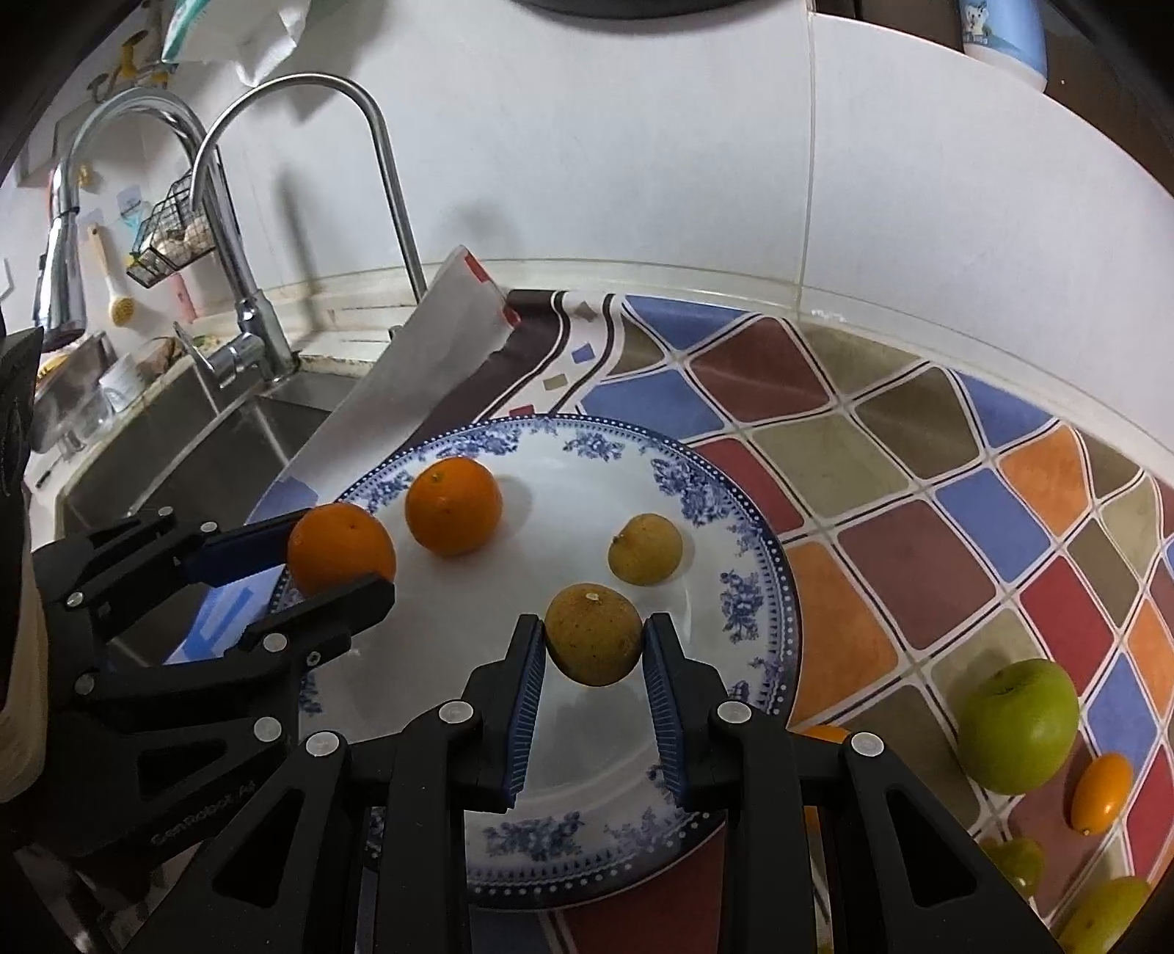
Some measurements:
Planning a pinch grasp: is the like fruit at x=646, y=549 narrower than the 6.3 centimetres finger gap?
Answer: Yes
the depth at the multicoloured diamond-patterned mat at x=916, y=470, in cm?
Answer: The camera is 20.7 centimetres from the multicoloured diamond-patterned mat at x=916, y=470.
Find which of the small yellow-brown speckled fruit at x=593, y=632 and the curved chrome tap at x=382, y=147 lies farther from the camera.
Answer: The curved chrome tap, I'd say.
Need depth of the like fruit at x=646, y=549 from the camera. (in cm)
Answer: The depth is 16.2 centimetres.
